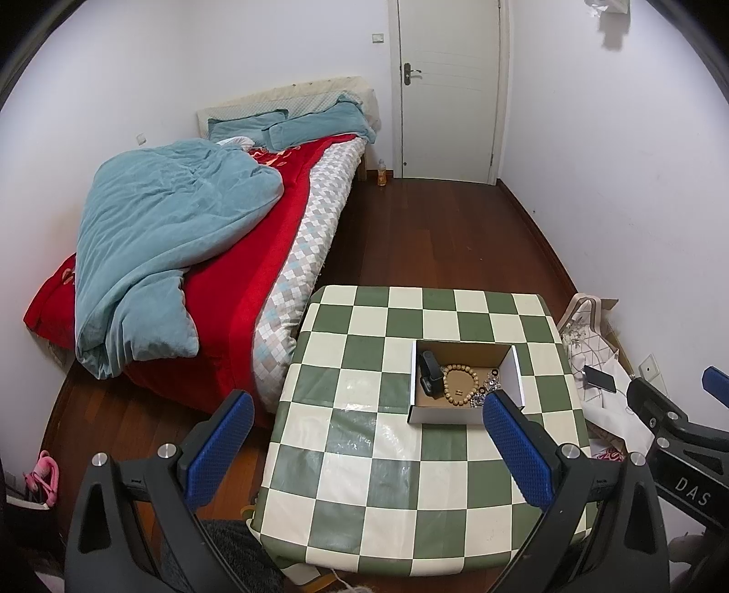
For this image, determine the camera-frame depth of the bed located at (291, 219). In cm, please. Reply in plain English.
Seen from the camera, the bed located at (291, 219) lies at a depth of 80.6 centimeters.
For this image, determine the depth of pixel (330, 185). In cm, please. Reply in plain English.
Seen from the camera, pixel (330, 185) lies at a depth of 105.0 centimeters.
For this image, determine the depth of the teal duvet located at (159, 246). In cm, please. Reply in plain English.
Seen from the camera, the teal duvet located at (159, 246) lies at a depth of 52.5 centimeters.
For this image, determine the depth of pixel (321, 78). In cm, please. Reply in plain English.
Seen from the camera, pixel (321, 78) lies at a depth of 158.2 centimeters.
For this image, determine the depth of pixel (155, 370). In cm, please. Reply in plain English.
Seen from the camera, pixel (155, 370) lies at a depth of 59.7 centimeters.
